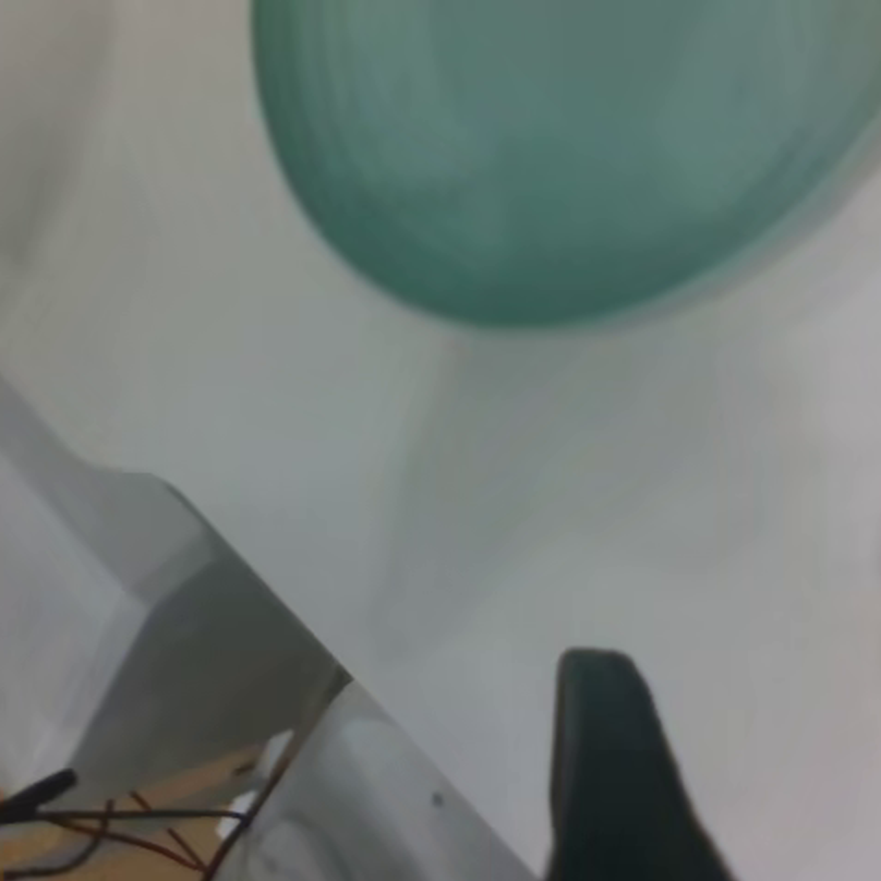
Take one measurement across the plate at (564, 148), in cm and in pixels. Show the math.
True span ≈ 16.4 cm
Edges: (279, 163), (839, 163)
Span in pixels = 839 − 279 = 560 px
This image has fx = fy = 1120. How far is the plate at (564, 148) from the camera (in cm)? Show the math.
Distance from the camera = focal length × true span / span in pixels = 1120 × 16.4 / 560 = 32.8 cm
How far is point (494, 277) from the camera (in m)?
0.330
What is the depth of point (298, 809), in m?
0.708
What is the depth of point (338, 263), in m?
0.367
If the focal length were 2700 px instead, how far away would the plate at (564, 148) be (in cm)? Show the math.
Distance from the camera = focal length × true span / span in pixels = 2700 × 16.4 / 560 = 79.1 cm
